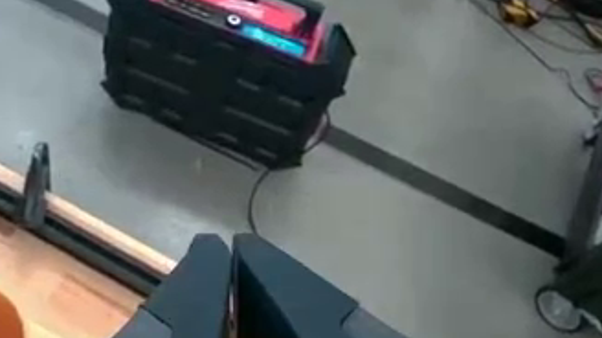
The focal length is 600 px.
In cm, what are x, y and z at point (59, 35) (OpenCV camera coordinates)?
(-66.7, -37.1, 156.7)

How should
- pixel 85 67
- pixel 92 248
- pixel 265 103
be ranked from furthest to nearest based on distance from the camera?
pixel 85 67 > pixel 265 103 > pixel 92 248

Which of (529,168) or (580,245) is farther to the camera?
(529,168)

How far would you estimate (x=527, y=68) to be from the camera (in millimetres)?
2107

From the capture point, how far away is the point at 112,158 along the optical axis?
1416mm

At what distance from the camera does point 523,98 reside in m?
2.019

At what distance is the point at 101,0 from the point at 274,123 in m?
0.712

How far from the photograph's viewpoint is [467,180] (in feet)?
5.727

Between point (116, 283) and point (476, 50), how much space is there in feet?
6.009

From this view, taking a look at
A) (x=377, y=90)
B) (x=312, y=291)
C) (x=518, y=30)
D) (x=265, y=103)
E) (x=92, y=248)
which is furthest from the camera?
(x=518, y=30)

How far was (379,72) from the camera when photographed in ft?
6.185

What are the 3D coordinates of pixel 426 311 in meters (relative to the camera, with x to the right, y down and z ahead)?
(0.284, 0.332, 1.477)

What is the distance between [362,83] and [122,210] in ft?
2.762

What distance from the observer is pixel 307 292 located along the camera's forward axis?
8.1 centimetres

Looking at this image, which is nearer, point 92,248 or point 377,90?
point 92,248

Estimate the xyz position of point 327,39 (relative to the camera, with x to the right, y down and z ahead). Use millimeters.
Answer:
(51, -276, 1303)

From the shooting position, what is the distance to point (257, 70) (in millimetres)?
1296

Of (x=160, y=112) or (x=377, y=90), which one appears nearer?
(x=160, y=112)

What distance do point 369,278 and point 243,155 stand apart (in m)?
0.427

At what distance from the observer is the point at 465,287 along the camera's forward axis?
155.0cm

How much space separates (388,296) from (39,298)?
1115 mm

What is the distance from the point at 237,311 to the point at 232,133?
139.0cm

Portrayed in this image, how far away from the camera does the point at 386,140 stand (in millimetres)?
1736
